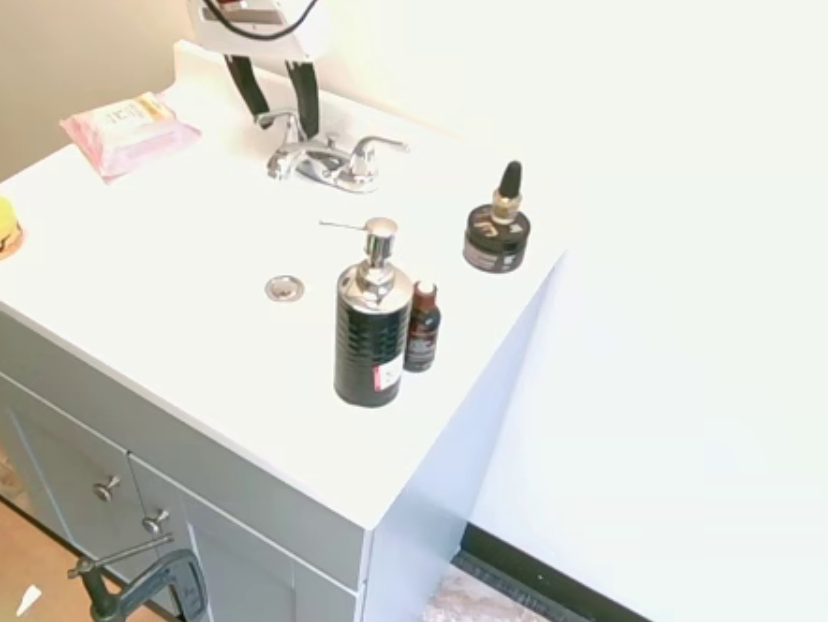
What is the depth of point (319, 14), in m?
0.733
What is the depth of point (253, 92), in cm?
87.2
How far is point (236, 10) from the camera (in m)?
0.781
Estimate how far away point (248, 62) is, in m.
0.854
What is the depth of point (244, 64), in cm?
85.1
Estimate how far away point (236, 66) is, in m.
0.854
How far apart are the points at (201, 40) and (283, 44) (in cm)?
15.1
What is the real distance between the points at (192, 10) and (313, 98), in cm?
17.5
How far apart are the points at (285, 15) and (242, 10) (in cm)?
7.6
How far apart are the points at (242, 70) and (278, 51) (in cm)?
9.3
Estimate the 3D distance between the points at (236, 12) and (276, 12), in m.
0.067
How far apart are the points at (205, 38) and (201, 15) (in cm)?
2.7
